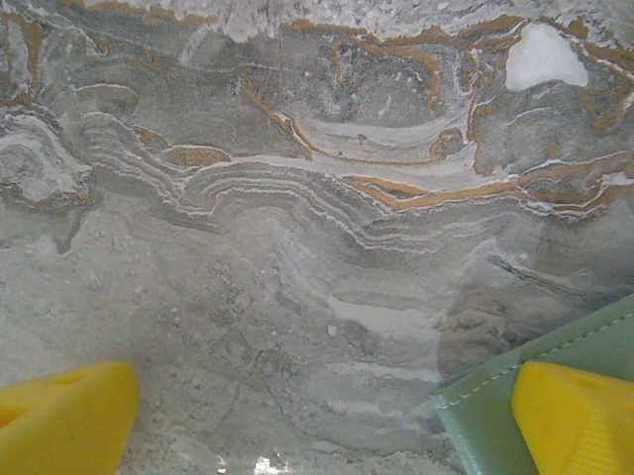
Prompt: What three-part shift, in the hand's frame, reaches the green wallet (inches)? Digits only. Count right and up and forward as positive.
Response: (1.4, -0.1, -0.1)

